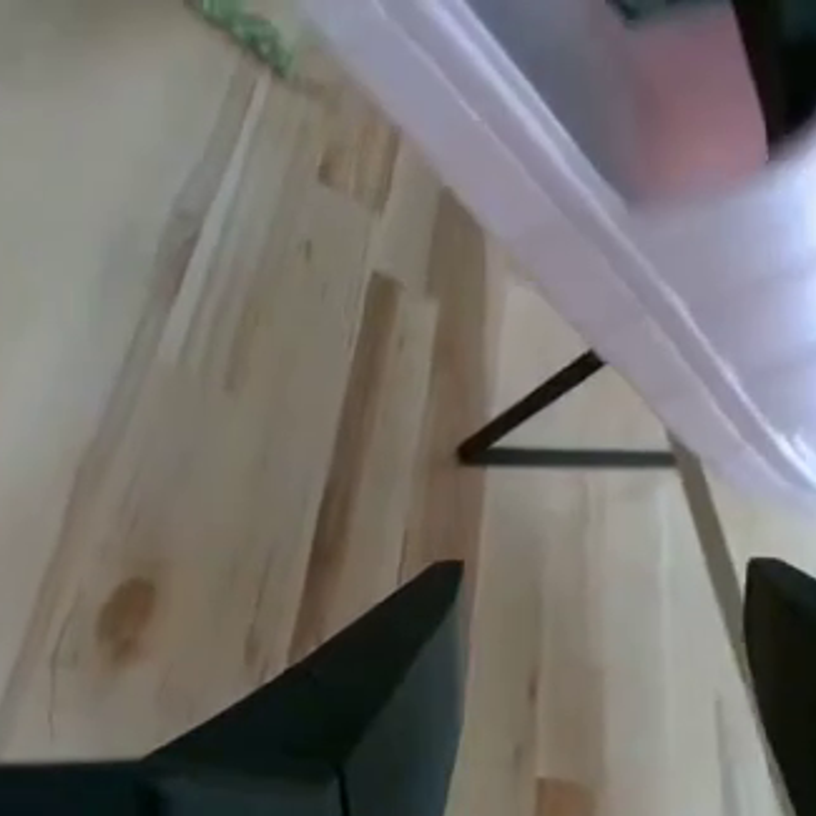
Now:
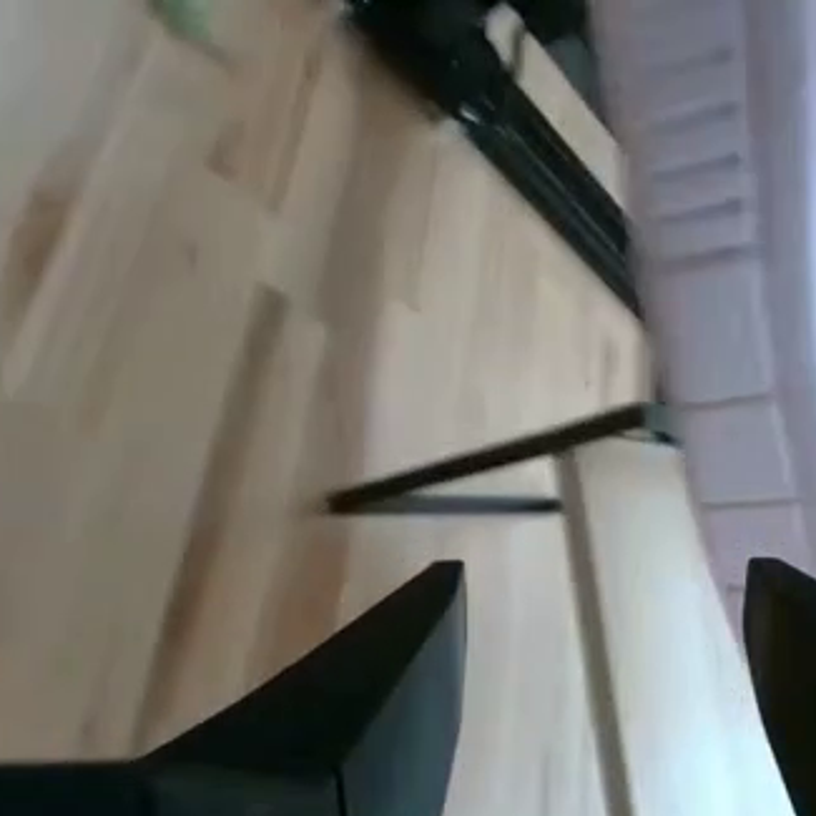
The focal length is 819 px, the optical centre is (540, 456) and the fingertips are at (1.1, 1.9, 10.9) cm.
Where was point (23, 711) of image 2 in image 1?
[197, 620]
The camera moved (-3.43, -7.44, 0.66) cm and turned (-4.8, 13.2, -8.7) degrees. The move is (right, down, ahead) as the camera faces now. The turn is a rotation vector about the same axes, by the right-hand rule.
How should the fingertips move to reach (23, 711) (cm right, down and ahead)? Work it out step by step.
In image 1: (197, 620)
Lens distortion: small
Corrected for the turn = (197, 620) rotated by (4.8, -13.2, 8.7) degrees = (-67, 492)
Parallax in y = 492 − 711 = -219 px
Pixels from centre = 492 − 456 = 36 px
Depth = (focal length × move down − pixels from centre × move ahead) ÷ parallax = (819 × (-7.44) − 36 × 0.66) ÷ (-219) = (-6093.36 − 23.76) ÷ (-219) = -6117.12 ÷ (-219) = 27.9 cm
Right of the camera ≈ -17.8 cm
Down from the camera ≈ 8.8 cm
Offset = (right, down, depth) − fingertips = (-17.8, 8.8, 27.9) − (1.1, 1.9, 10.9) = (-18.9, 6.9, 17.0) cm
Between the fingers? no
